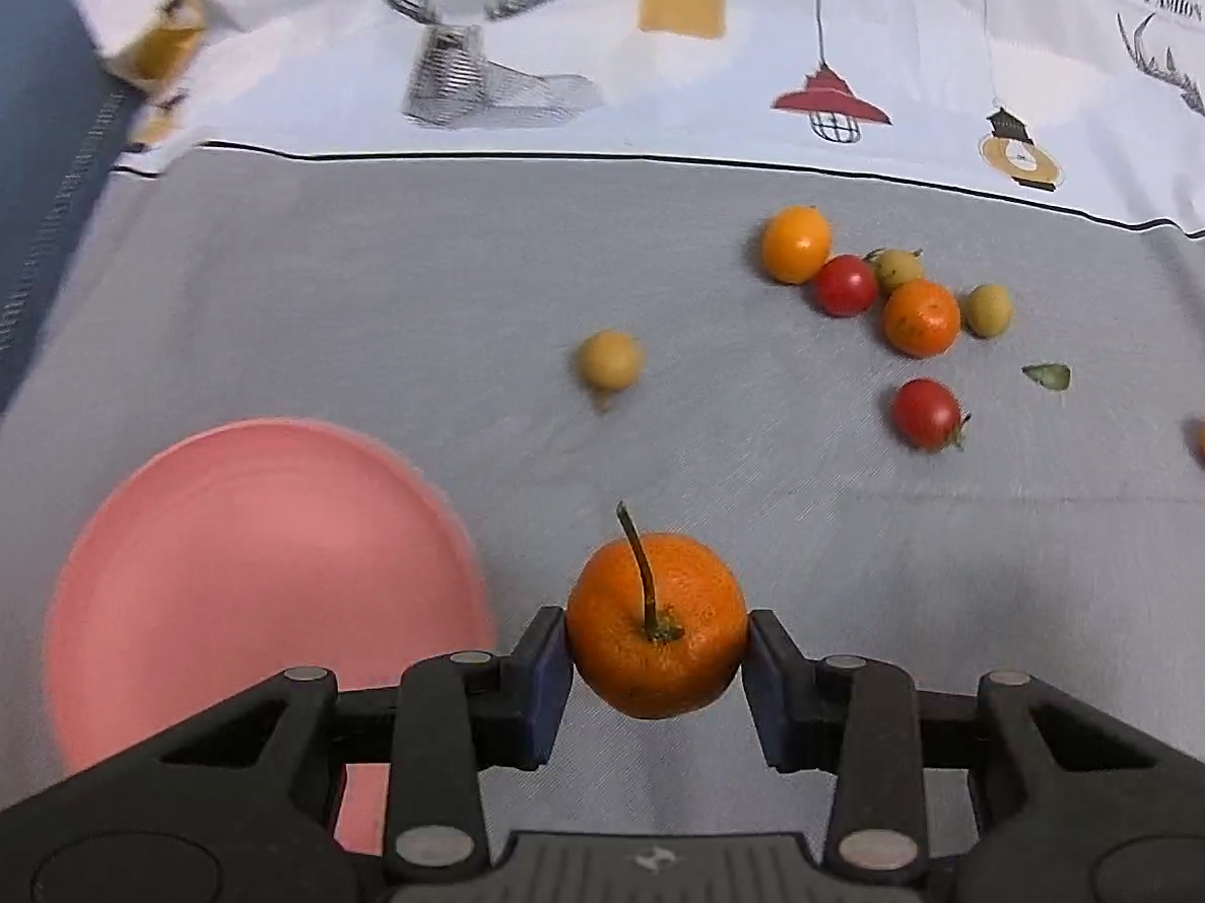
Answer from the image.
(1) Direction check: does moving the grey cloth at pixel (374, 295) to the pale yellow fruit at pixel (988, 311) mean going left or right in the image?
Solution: Right
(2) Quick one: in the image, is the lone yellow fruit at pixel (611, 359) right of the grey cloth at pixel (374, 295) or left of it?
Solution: Right
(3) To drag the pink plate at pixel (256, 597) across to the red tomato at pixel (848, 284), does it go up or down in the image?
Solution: Up
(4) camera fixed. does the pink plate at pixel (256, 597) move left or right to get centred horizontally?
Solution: Right
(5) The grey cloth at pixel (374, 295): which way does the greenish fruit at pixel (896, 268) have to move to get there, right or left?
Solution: Left
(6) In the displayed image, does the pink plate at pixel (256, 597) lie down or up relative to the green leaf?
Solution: Down
